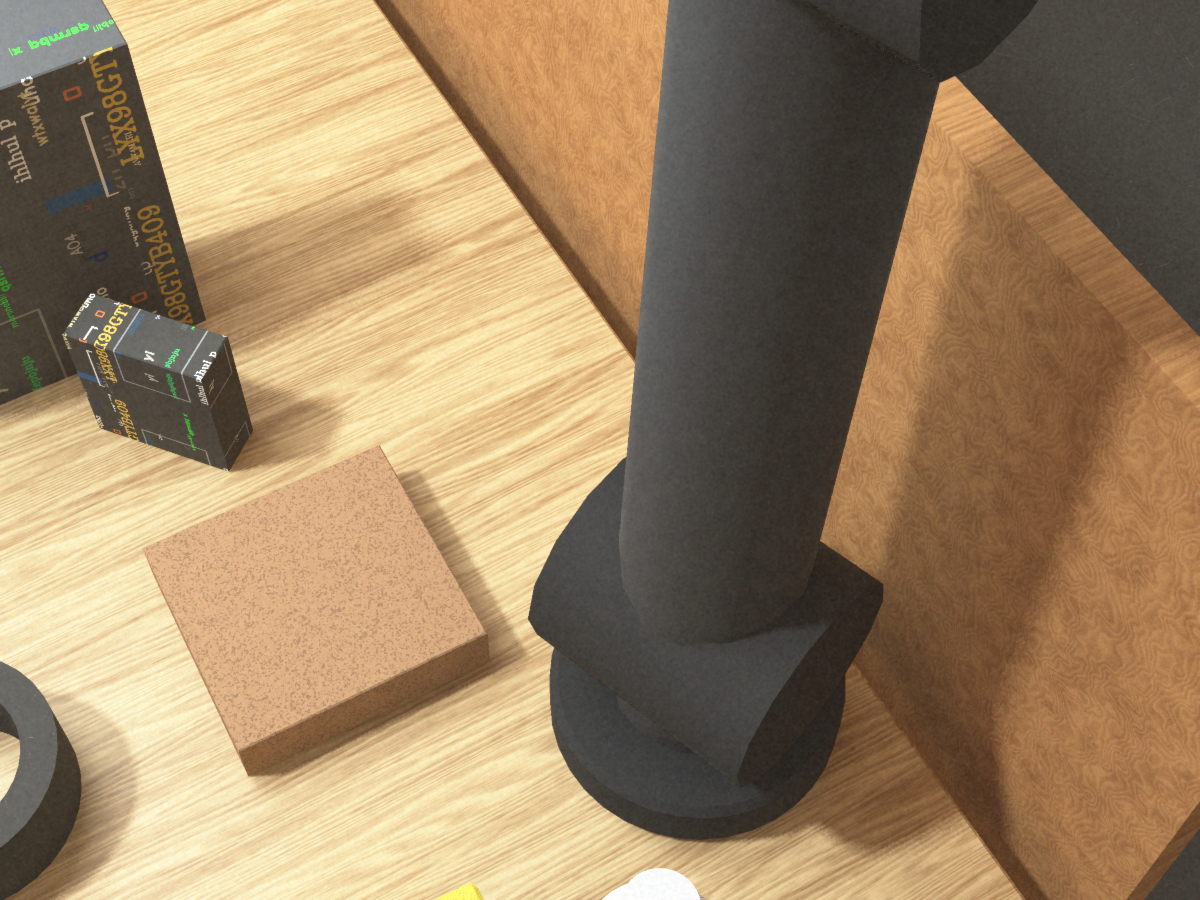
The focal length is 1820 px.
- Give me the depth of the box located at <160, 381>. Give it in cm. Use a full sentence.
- The box located at <160, 381> lies at roughly 91.2 cm from the camera.
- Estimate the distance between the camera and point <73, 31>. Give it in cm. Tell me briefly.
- The scene depth at point <73, 31> is 84.6 cm.
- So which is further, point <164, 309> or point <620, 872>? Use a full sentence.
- Of the pair point <164, 309> and point <620, 872>, the one farther out is point <164, 309>.
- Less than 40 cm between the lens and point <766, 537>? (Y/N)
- N.
